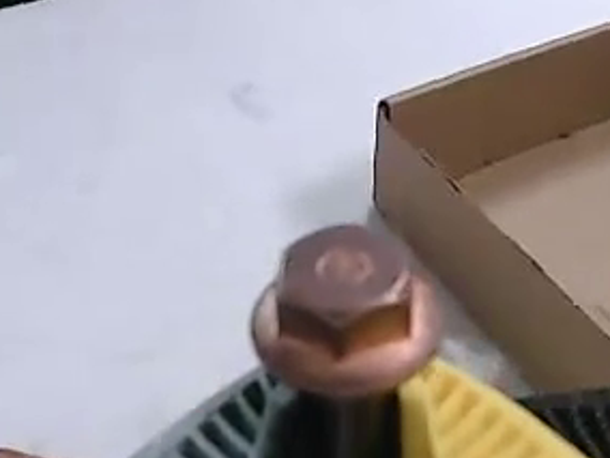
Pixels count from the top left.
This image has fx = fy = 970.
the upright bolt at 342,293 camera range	10.4 cm.
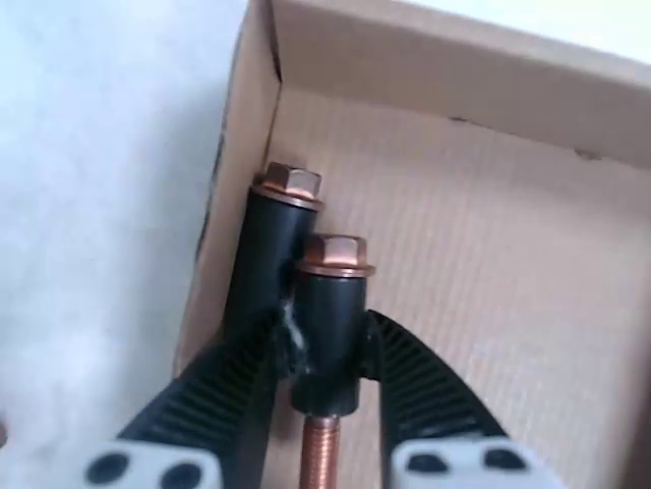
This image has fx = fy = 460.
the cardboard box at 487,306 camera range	14.2 cm.
